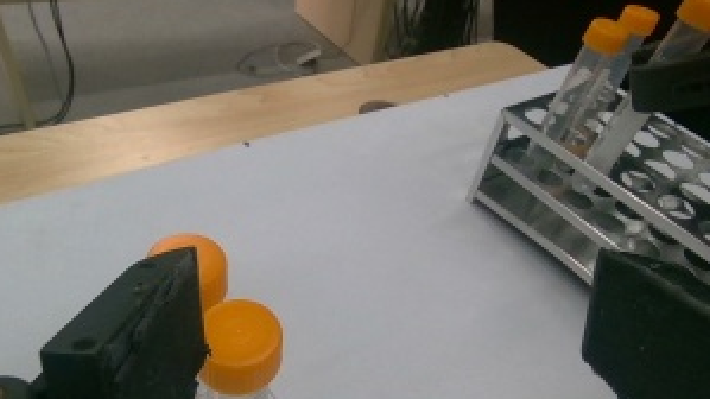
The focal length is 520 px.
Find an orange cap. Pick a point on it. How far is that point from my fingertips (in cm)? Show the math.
Where the fingertips would meet: at (387, 280), depth ~ 11.2 cm
Orange cap: at (238, 371), depth ~ 11.6 cm
Ahead = object depth - fingertip depth = 11.6 - 11.2 = 0.4 cm
Right of the fingertips ~ -3.3 cm
Down from the fingertips ~ 2.1 cm
Straight-line distance = sqrt(ahead**2 + right**2 + down**2) = sqrt(0.4**2 + (-3.3)**2 + 2.1**2) = 3.9 cm
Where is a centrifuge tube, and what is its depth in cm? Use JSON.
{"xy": [578, 98], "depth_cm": 31.0}
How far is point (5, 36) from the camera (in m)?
1.283
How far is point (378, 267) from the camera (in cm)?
31.1
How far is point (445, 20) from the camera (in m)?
1.435
